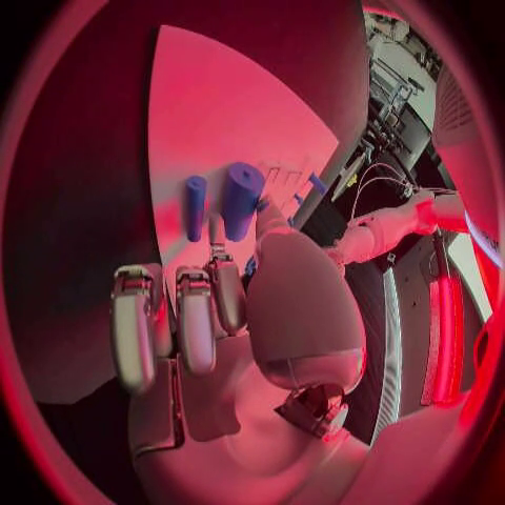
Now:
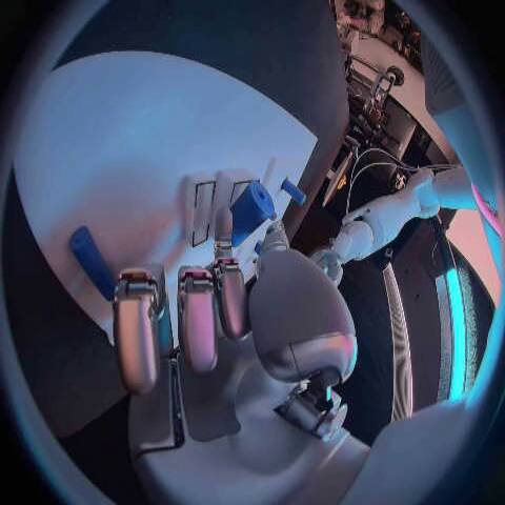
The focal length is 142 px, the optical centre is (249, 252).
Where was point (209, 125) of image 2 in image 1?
[282, 126]
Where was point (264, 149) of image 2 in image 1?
[304, 148]
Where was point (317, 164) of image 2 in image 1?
[334, 163]
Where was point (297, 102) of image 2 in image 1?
[331, 115]
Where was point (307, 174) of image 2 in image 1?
[327, 170]
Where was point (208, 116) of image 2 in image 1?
[283, 120]
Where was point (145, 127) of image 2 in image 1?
[252, 117]
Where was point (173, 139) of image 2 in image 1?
[262, 130]
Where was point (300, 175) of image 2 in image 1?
[321, 170]
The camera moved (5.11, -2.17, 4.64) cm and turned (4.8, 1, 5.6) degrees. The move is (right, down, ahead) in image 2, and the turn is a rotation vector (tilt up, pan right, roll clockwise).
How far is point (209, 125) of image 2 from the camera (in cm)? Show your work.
In image 1: (282, 126)
Lens distortion: too large to triangulate
Depth ≈ 8.7 cm
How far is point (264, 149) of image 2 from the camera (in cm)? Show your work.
In image 1: (304, 148)
Lens distortion: too large to triangulate
Depth ≈ 15.1 cm
